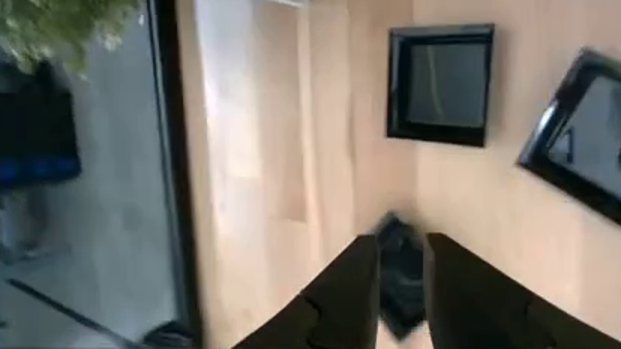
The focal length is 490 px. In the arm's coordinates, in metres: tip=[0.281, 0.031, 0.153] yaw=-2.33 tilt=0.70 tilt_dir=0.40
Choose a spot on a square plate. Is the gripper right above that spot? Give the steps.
Square plate: pixel (441, 84)
Spot straight below the gripper: (573, 188)
Offset right in the picture ~ -0.070 m
Offset up in the picture ~ 0.056 m
Picture right, in the arm's axes = (cos(yaw), sin(yaw)) = (cos(-2.33), sin(-2.33)) = (-0.688, -0.725)
Picture up, in the arm's axes = (-sin(yaw), cos(yaw)) = (0.725, -0.688)
Move = offset right * picture right + offset up * picture up = -0.070 * (-0.688, -0.725) + 0.056 * (0.725, -0.688) = (0.089, 0.012) m
Goal = tip + move = (0.281, 0.031) + (0.089, 0.012) = (0.370, 0.043) m
Length of the move = sqrt(0.089**2 + 0.012**2) = 0.090 m
Lined up (within 0.02 m)? 0.090 >= 0.02, so no
